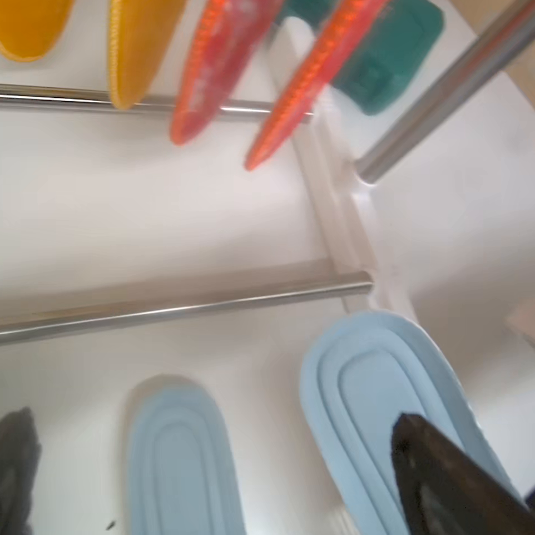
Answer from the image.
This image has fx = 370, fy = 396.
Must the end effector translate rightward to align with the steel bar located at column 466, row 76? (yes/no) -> Yes.
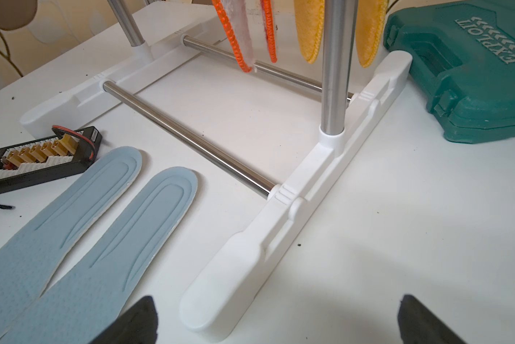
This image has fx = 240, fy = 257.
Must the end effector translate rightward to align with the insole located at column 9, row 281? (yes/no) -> No.
